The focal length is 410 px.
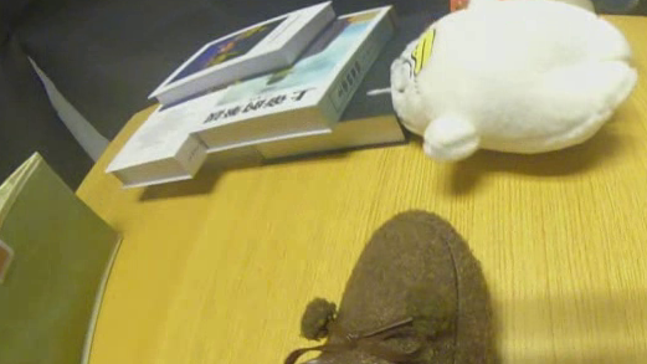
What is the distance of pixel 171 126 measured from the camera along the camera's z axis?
474 millimetres

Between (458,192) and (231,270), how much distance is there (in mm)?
204

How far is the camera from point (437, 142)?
0.26m

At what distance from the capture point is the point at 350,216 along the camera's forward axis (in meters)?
0.33

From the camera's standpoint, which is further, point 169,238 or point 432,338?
point 169,238

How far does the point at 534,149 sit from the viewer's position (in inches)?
9.94

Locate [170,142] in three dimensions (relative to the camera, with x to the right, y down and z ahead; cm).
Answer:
(-17.3, -5.7, 43.6)

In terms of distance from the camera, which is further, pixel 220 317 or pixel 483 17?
pixel 220 317

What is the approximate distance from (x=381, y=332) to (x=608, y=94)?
21.8cm

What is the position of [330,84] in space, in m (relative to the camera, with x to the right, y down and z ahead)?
(0.001, -0.099, 0.358)

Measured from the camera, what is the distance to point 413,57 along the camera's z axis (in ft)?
0.99

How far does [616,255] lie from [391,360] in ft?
0.54

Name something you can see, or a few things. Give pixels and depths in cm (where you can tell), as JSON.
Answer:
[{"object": "white plush toy", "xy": [520, 82], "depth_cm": 23.4}, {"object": "green fabric-covered panel", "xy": [23, 293]}]

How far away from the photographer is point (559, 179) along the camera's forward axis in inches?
10.47

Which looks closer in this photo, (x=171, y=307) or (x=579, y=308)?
(x=579, y=308)

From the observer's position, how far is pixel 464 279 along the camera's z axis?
188 mm

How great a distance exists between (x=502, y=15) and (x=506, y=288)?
8.70 inches

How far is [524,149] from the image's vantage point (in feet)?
0.84
